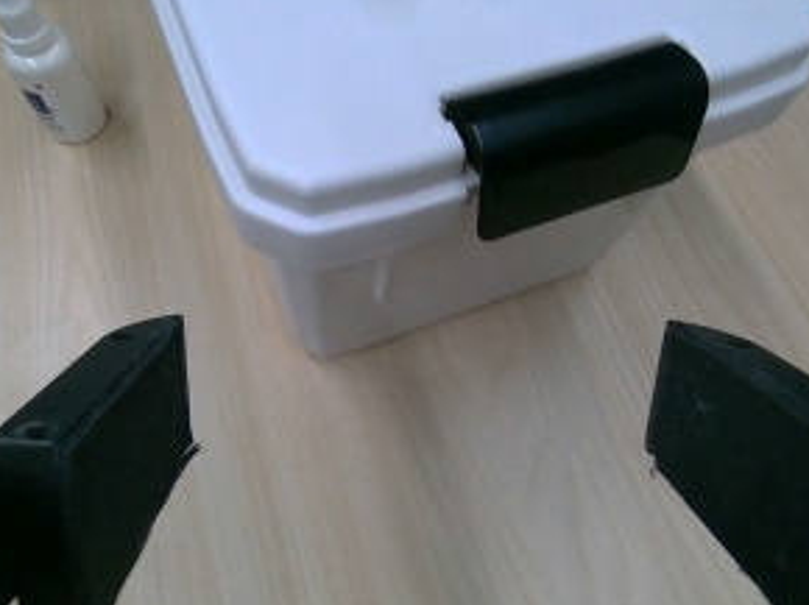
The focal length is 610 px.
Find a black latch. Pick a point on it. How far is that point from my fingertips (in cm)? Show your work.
Where the fingertips would meet: pixel (407, 339), depth: about 11.2 cm
Black latch: pixel (578, 138), depth: about 15.1 cm
Ahead = object depth - fingertip depth = 15.1 - 11.2 = 3.9 cm
Right of the fingertips: about 4.6 cm
Down from the fingertips: about -4.8 cm
Total distance = sqrt(ahead^2 + right^2 + down^2) = sqrt(3.9^2 + 4.6^2 + (-4.8)^2) = 7.7 cm
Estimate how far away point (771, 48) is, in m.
0.17
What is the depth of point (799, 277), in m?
0.30
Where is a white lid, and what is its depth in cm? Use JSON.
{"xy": [324, 54], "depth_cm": 15.4}
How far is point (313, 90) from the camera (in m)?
0.15
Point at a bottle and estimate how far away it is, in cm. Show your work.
Location: (46, 68)
Edge pixels: (13, 71), (67, 43)
Span in pixels = sqrt((67 - 13)^2 + (71 - 43)^2) = 61 px
Real span: about 2.7 cm
Depth = focal length * real span / span in pixels = 610 * 2.7 / 61 = 27.0 cm
